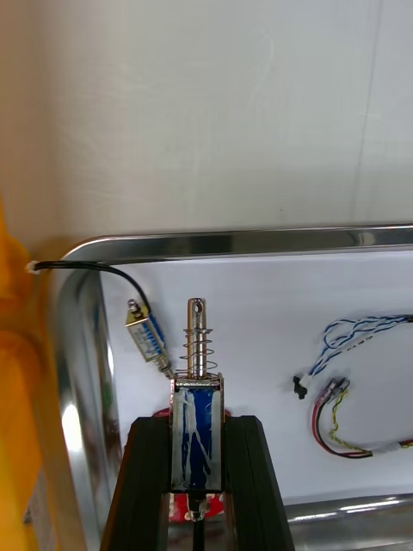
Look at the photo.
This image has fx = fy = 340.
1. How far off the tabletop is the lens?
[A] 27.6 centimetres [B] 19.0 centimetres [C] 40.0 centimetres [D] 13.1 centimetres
B
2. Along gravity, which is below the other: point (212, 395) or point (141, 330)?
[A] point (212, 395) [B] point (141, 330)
B
